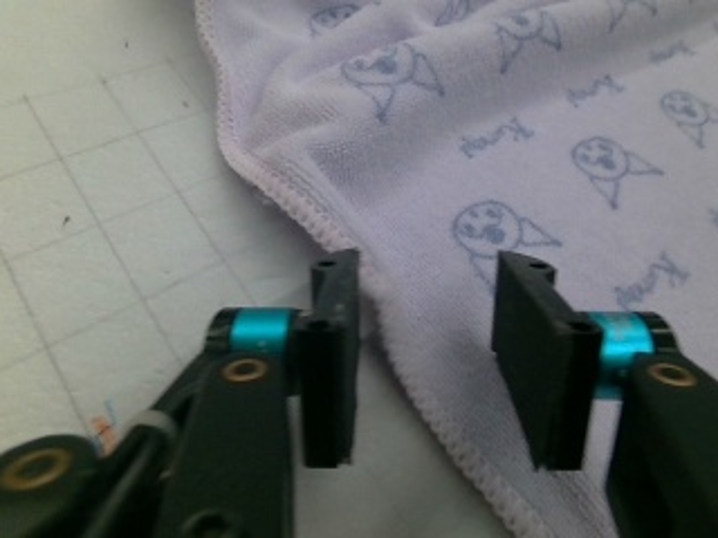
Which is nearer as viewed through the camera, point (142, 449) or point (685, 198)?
point (142, 449)

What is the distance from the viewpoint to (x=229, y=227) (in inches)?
4.80

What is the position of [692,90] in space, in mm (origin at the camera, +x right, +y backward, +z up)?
(137, -193, 74)

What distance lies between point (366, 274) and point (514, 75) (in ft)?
0.350

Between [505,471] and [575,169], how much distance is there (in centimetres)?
10.7

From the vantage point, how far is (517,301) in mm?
85

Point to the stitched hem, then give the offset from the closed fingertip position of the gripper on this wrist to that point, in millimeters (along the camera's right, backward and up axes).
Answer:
[400,337], offset (-7, 18, -6)

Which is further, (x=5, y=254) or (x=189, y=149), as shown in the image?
(x=189, y=149)

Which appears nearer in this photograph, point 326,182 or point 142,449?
point 142,449

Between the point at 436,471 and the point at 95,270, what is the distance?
0.279ft

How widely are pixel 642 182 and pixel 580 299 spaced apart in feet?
0.225

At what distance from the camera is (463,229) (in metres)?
0.123

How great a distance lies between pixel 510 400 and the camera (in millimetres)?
95

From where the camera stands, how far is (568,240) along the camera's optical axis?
131 mm

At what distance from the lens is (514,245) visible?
123 mm

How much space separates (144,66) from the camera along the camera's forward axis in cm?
14.8

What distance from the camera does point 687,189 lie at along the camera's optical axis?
16.1 centimetres

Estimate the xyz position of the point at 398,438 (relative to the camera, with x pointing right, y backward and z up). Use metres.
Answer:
(0.008, -0.100, -0.035)
